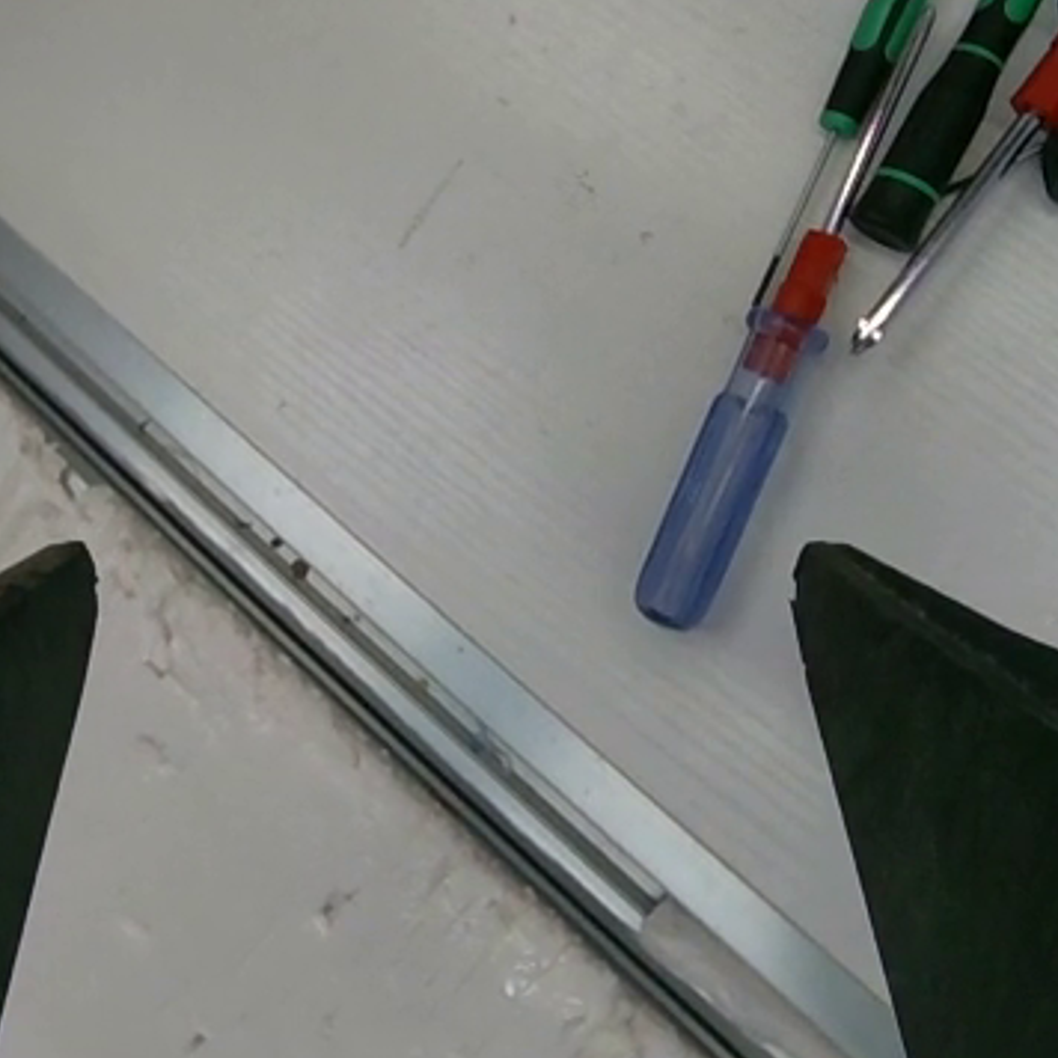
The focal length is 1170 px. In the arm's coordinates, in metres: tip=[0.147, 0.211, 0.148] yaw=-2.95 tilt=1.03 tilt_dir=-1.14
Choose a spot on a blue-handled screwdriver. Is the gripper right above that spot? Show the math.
Blue-handled screwdriver: at (723, 506)
Where the gripper would land: (662, 565)
Offset right in the image ≈ 0.015 m
Offset up in the image ≈ 0.013 m
Image right, in the arm's axes = (cos(yaw), sin(yaw)) = (cos(-2.95), sin(-2.95)) = (-0.982, -0.190)
Image up, in the arm's axes = (-sin(yaw), cos(yaw)) = (0.190, -0.982)
Move = offset right * image right + offset up * image up = 0.015 * (-0.982, -0.190) + 0.013 * (0.190, -0.982) = (-0.012, -0.016) m
New position = tip + move = (0.147, 0.211) + (-0.012, -0.016) = (0.135, 0.195) m
Length of the move = sqrt((-0.012)^2 + (-0.016)^2) = 0.02000 m
Lined up (within 0.02 m)? 0.02000 >= 0.02, so no
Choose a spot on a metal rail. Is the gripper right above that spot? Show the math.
Metal rail: at (236, 518)
Where the gripper would land: (662, 565)
Offset right in the image ≈ -0.128 m
Offset up in the image ≈ 0.014 m
Image right, in the arm's axes = (cos(yaw), sin(yaw)) = (cos(-2.95), sin(-2.95)) = (-0.982, -0.190)
Image up, in the arm's axes = (-sin(yaw), cos(yaw)) = (0.190, -0.982)
Move = offset right * image right + offset up * image up = -0.128 * (-0.982, -0.190) + 0.014 * (0.190, -0.982) = (0.128, 0.011) m
New position = tip + move = (0.147, 0.211) + (0.128, 0.011) = (0.275, 0.222) m
Length of the move = sqrt(0.128^2 + 0.011^2) = 0.128 m
Lined up (within 0.02 m)? 0.128 >= 0.02, so no
